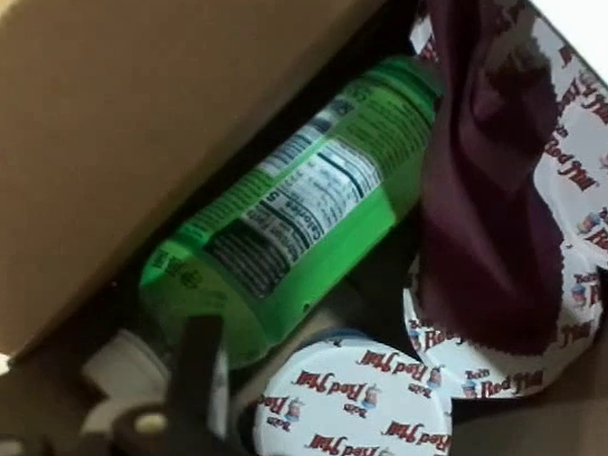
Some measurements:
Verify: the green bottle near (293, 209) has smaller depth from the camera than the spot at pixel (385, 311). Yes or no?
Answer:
Yes.
